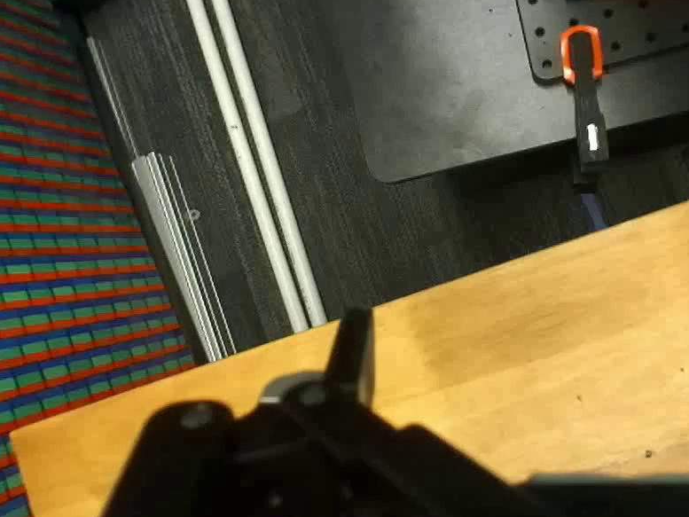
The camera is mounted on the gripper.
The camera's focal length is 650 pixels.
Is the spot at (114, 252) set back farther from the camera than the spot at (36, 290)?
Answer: Yes
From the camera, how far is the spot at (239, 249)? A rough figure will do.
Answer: ~1.4 meters
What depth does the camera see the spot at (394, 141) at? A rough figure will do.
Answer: ~0.5 meters
